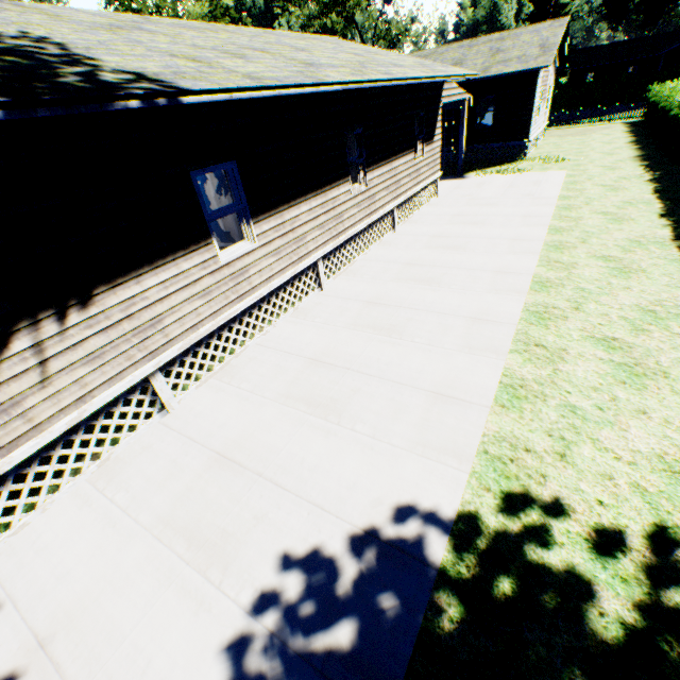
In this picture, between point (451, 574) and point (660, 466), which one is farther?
point (660, 466)

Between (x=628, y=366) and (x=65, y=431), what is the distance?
866 centimetres

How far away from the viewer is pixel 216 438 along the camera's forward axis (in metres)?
5.46

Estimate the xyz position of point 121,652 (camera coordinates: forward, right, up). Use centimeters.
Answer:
(332, -213, -305)

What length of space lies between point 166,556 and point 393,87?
42.2ft

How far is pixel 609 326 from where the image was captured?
21.2ft

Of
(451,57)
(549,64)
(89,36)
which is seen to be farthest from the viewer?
(451,57)

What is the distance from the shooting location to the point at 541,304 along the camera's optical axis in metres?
7.40

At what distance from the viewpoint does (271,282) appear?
7633 millimetres

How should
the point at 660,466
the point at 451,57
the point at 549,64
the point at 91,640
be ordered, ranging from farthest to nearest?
the point at 451,57 → the point at 549,64 → the point at 660,466 → the point at 91,640

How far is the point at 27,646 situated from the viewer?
136 inches

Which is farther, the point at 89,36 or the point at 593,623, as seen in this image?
the point at 89,36

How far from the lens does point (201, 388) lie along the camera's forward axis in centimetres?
658

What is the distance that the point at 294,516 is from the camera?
4.21 meters

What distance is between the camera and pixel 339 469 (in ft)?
15.4

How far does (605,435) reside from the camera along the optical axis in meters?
4.57

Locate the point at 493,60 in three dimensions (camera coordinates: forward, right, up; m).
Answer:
(19.58, 8.84, 16.12)

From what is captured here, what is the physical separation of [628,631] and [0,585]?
21.7 feet

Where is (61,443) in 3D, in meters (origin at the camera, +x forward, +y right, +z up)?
(4.78, -3.92, -1.46)

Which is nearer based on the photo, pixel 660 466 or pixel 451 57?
pixel 660 466

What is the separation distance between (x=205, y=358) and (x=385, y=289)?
15.6 feet

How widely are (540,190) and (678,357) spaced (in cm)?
1189

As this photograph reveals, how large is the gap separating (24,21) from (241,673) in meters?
9.55
